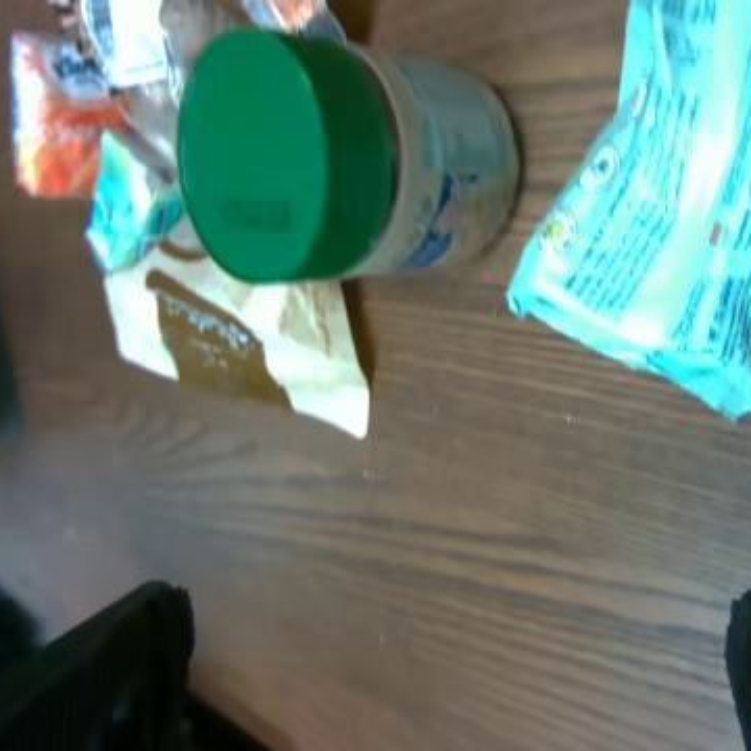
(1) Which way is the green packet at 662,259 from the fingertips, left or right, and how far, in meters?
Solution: Right 0.047 meters.
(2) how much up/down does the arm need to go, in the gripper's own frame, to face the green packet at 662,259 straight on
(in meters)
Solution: Up 0.026 meters.
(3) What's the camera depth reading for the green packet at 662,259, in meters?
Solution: 0.170 meters.
